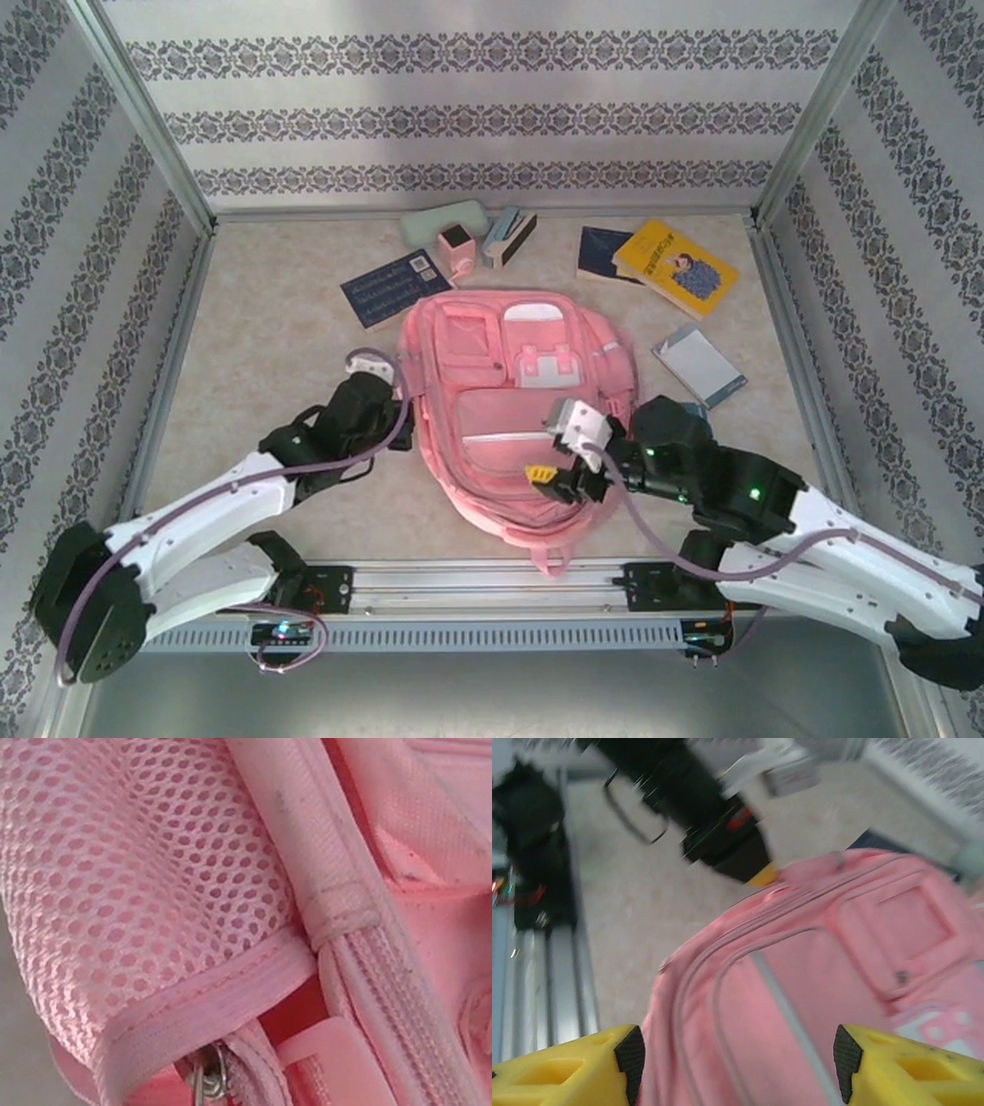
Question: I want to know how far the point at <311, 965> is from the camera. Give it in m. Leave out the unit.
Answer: 0.107

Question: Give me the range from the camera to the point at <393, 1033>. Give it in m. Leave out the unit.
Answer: 0.104

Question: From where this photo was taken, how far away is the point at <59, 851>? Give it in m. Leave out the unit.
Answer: 0.102

